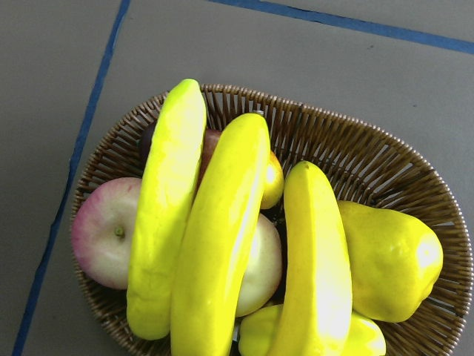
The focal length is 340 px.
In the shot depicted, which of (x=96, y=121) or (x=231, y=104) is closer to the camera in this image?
(x=231, y=104)

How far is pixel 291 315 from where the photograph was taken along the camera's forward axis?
0.205 meters

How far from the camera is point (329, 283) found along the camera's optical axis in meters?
0.204

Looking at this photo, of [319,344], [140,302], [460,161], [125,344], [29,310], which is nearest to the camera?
[319,344]

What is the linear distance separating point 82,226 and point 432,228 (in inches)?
10.07

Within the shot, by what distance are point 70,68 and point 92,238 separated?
0.201 meters

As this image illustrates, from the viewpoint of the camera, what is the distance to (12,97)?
1.164 feet

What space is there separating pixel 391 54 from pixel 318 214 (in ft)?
0.571

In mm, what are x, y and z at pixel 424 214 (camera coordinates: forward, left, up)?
(262, -143, -28)

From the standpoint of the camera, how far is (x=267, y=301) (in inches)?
9.40

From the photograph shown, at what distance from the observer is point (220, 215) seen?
0.648 ft

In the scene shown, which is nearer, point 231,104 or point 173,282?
point 173,282

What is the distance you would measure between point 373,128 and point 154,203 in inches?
6.62

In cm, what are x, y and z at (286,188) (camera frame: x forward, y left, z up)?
(25.6, -3.7, -0.9)

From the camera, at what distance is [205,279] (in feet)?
0.624

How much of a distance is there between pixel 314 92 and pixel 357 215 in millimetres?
123

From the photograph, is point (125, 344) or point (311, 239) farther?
point (125, 344)

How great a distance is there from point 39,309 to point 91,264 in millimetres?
149

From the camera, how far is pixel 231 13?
0.326 metres

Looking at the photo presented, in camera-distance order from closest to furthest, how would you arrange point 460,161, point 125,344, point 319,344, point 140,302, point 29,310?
point 319,344, point 140,302, point 125,344, point 460,161, point 29,310

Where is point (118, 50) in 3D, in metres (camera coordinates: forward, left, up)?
(0.341, 0.119, 0.125)

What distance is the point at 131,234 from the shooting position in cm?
23.7

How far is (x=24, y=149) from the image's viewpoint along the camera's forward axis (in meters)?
0.349
